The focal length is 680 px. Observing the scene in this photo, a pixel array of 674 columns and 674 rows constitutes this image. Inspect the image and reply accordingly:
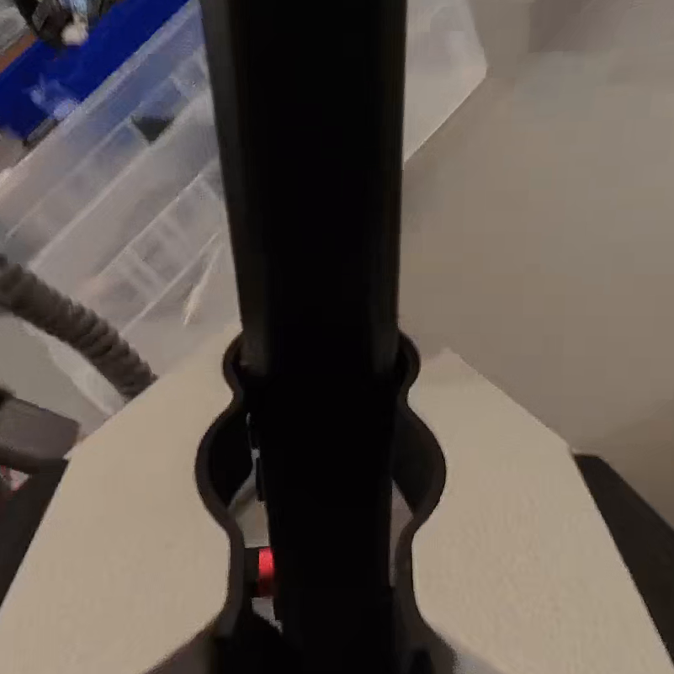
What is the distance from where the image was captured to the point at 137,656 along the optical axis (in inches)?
2.56

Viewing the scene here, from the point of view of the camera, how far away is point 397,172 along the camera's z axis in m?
0.092

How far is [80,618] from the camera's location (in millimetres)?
69

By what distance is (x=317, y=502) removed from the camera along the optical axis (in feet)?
0.373

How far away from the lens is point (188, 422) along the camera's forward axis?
99mm

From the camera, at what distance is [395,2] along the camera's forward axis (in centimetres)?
8.2

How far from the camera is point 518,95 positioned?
37.2cm

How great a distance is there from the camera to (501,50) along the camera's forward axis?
0.418 m

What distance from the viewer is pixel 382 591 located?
123mm
